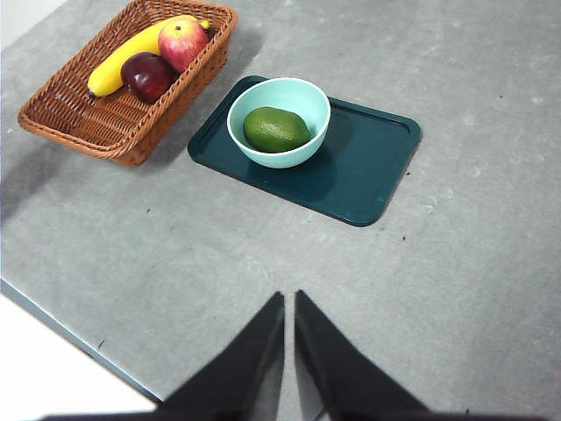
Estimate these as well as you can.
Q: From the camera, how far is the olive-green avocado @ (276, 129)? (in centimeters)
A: 45.3
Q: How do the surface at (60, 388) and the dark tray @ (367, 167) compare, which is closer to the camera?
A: surface at (60, 388)
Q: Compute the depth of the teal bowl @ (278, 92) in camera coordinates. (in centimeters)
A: 48.6
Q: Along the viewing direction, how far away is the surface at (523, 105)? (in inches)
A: 19.0
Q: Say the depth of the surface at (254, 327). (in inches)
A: 3.8
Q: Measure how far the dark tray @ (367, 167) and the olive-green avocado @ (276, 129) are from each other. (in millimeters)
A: 115
